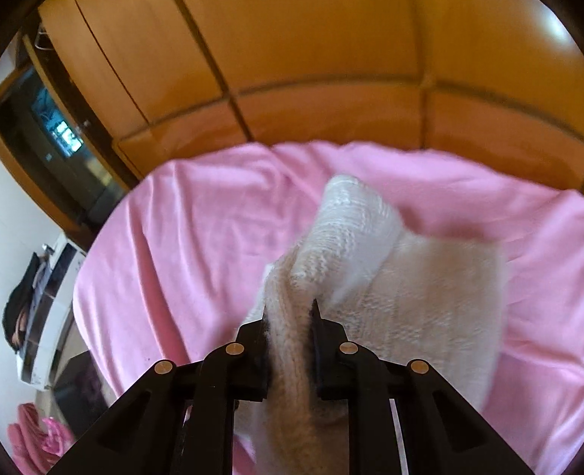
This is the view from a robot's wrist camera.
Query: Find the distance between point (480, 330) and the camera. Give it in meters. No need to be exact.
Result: 0.13 m.
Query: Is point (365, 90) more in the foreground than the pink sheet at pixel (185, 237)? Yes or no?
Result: Yes.
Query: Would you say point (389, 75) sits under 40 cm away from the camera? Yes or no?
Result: Yes.
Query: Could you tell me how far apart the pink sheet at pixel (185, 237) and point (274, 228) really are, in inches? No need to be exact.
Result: 7 in.
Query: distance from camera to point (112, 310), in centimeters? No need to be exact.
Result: 34 cm.
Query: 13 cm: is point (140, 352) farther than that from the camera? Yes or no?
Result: Yes.
